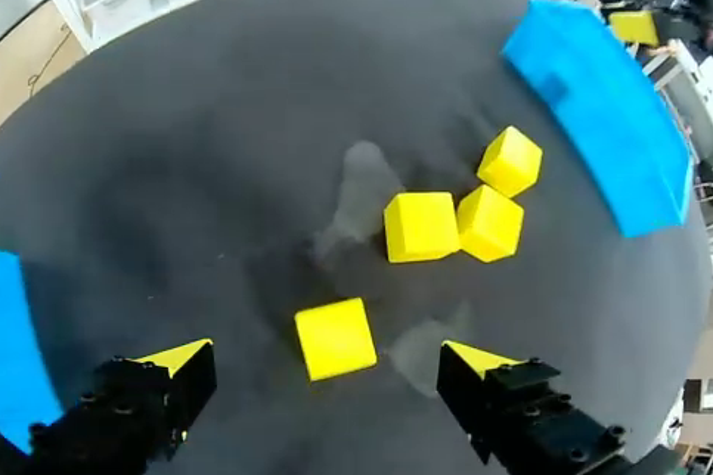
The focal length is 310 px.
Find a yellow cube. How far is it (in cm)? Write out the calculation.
Position in the image: (335, 340)
Edges: (301, 347), (368, 330)
Size in pixels = √((368 − 301)² + (347 − 330)²) = 69 px
Actual size ≈ 3.0 cm
Depth = focal length × actual size / size in pixels = 310 × 3.0 / 69 = 13.5 cm
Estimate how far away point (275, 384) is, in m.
0.15
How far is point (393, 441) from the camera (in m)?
0.14
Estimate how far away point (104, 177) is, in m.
0.17
